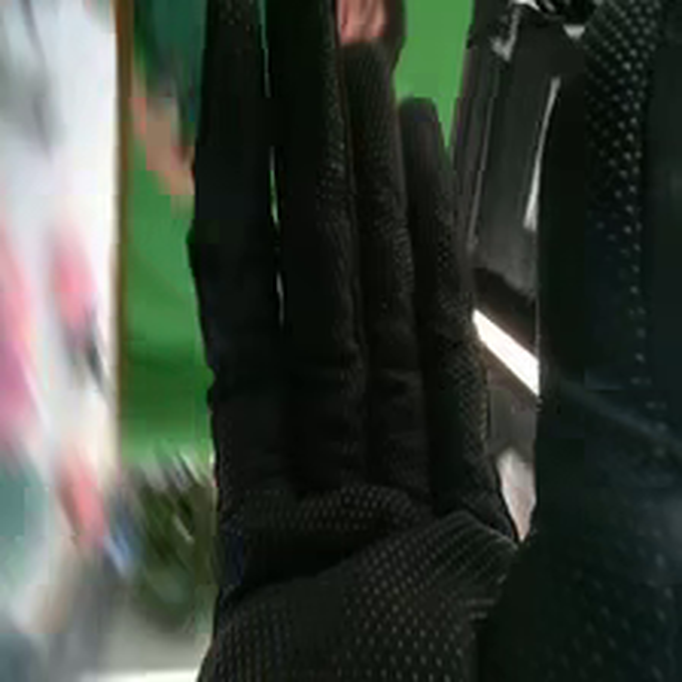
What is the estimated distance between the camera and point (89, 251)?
0.333 meters

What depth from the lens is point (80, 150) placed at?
29.5cm

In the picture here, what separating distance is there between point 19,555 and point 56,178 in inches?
6.55

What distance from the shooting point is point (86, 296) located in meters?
0.338

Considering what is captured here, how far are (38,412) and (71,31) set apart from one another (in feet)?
0.549

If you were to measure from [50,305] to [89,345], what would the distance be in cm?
9.9

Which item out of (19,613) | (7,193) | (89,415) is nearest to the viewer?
(7,193)

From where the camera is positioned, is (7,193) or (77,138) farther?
(77,138)

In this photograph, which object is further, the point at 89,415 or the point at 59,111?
the point at 89,415

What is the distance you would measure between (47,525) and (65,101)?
0.680 ft

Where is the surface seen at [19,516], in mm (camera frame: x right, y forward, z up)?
(-242, 254, -74)

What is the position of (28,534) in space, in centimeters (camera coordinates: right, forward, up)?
(-25.4, 27.5, -8.9)

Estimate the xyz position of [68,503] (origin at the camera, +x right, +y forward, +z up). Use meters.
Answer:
(-0.284, 0.351, -0.096)

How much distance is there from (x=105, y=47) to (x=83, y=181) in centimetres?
7.9

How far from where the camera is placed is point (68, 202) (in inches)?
11.11

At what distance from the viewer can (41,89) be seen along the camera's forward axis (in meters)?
0.231

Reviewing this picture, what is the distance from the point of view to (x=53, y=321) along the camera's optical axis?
0.897ft

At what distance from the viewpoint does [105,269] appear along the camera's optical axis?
38.1 cm

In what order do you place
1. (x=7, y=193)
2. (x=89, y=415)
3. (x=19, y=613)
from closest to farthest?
(x=7, y=193), (x=19, y=613), (x=89, y=415)

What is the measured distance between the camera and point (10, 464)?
0.772 ft

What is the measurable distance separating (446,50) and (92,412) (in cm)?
142.2

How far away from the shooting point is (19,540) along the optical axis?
0.856 feet
